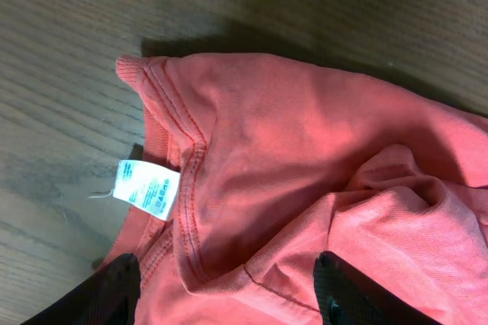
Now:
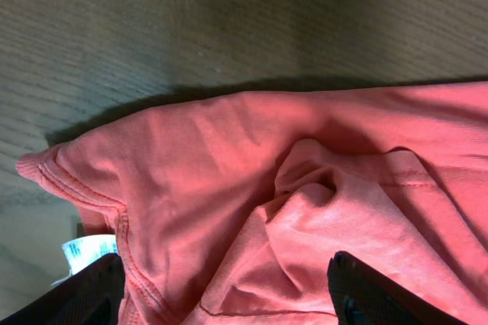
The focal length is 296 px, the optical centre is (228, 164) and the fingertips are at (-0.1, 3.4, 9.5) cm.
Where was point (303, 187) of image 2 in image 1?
[396, 188]
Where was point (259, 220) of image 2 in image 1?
[327, 206]
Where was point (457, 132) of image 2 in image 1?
out of view
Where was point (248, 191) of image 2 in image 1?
[322, 174]
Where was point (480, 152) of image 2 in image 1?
out of view
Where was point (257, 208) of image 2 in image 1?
[330, 194]
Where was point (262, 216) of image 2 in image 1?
[331, 204]
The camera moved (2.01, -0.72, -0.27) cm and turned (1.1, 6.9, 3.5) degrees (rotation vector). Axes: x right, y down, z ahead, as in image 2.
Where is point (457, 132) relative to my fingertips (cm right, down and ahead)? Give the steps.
Match in image 1: out of view, so can't triangulate
Estimated depth ≈ 16.5 cm
Right of the camera ≈ 13.0 cm
Down from the camera ≈ -1.8 cm
From the fingertips = (right, down, depth) − fingertips = (13.0, -1.8, 16.5) − (-0.1, 3.4, 9.5) = (13.1, -5.2, 7.0) cm
Between the fingers? no
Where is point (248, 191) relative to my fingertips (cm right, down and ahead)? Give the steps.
Match in image 1: (322, 174)
Lens distortion: small
Corrected for the turn = (322, 174) rotated by (-1.1, -6.9, -3.5) degrees = (285, 175)
Shift in x = 285 − 248 = 37 px
Pixels from centre = 285 − 228 = 57 px
Depth = (focal length × move right − pixels from centre × move ahead) / shift = (296 × 2.01 − 57 × (-0.27)) / 37 = (594.96 − (-15.39)) / 37 = 610.35 / 37 = 16.5 cm
Right of the camera = (x − centre x) × depth / focal length = (248 − 228) × 16.5 / 296 = 1.1 cm
Down from the camera = (y − centre y) × depth / focal length = (191 − 164) × 16.5 / 296 = 1.5 cm
From the fingertips = (right, down, depth) − fingertips = (1.1, 1.5, 16.5) − (-0.1, 3.4, 9.5) = (1.2, -1.9, 7.0) cm
Between the fingers? no
